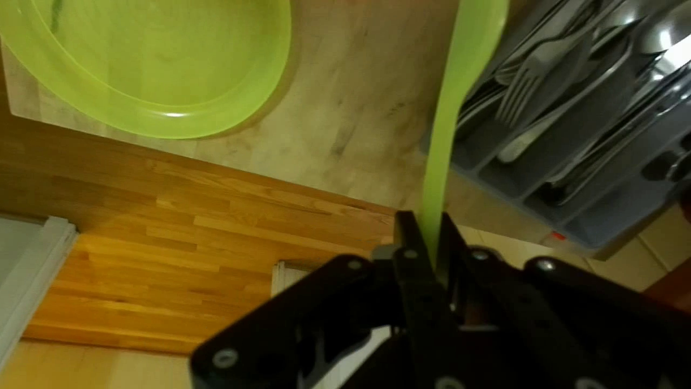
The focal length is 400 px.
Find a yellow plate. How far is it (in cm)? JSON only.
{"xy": [162, 116], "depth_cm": 31.7}
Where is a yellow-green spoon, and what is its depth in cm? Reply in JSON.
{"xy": [450, 114], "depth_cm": 13.8}
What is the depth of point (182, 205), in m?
1.62
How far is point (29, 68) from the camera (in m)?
0.27
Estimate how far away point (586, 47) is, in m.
0.28
